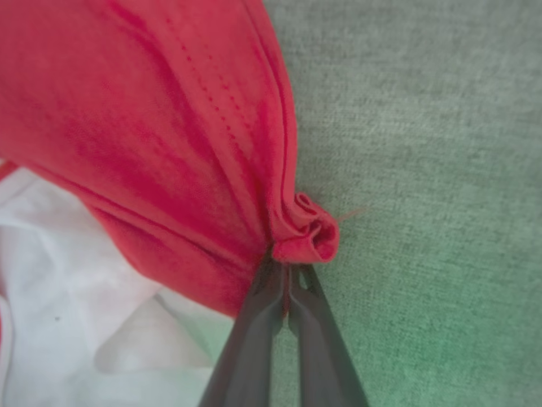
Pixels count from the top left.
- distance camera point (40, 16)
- 72 mm
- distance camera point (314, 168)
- 74 mm
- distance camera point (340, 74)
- 68 mm
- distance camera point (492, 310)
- 76 mm
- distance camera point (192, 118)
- 74 mm
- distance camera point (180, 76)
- 70 mm
